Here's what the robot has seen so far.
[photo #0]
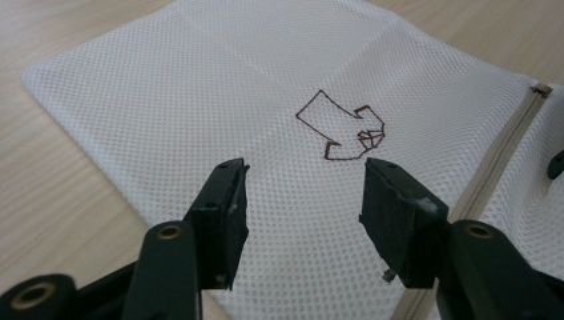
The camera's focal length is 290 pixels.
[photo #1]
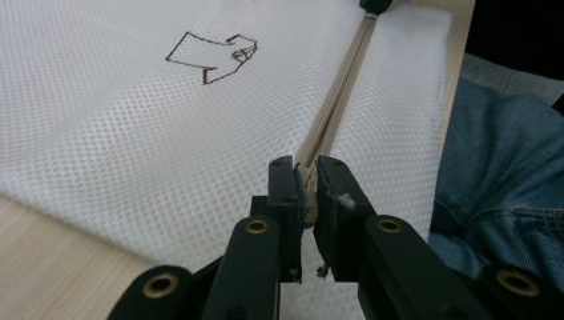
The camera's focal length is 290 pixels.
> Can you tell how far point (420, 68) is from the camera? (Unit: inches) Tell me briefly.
That's 9.4 in.
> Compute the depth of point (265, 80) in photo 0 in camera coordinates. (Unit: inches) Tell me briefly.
It's roughly 9.4 in from the lens.
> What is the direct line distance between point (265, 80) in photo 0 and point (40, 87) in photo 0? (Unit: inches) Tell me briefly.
Estimated: 7.0 in.
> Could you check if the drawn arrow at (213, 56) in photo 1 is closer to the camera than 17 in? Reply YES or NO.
YES.
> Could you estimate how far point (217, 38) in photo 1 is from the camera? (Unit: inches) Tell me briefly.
I'd estimate 9.3 in.
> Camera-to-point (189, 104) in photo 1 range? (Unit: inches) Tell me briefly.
About 7.8 in.
